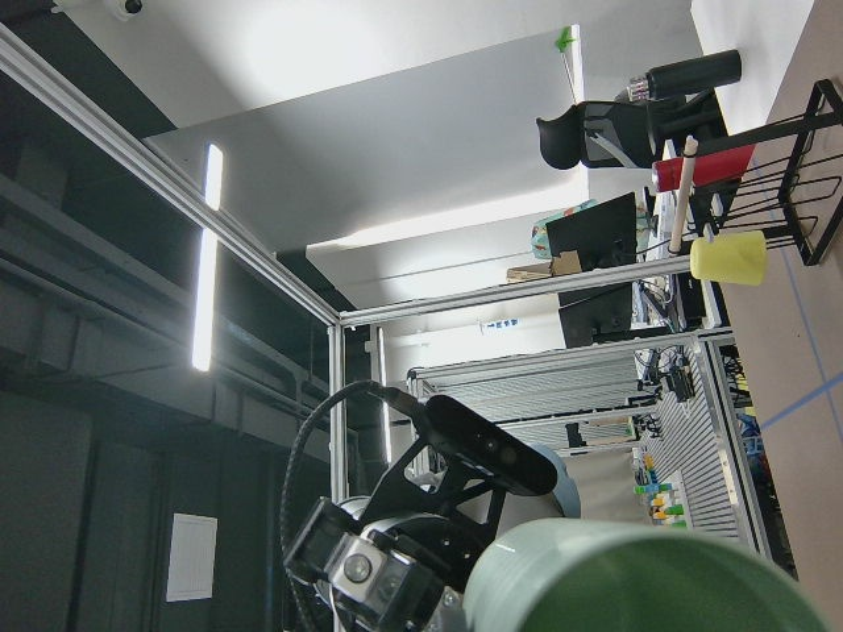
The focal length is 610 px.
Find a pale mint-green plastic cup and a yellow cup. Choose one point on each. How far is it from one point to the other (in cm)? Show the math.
Pale mint-green plastic cup: pixel (557, 573), depth ≈ 14.1 cm
Yellow cup: pixel (733, 257), depth ≈ 81.3 cm
Offset across the image ≈ 40.8 cm
Depth offset = 81.3 − 14.1 = 67.2 cm
Total distance = √(offset across the image² + depth offset²) = √(40.8² + 67.2²) = 78.6 cm
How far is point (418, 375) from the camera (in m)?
2.181
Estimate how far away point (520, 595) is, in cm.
18.2
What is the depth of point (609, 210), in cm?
217.8
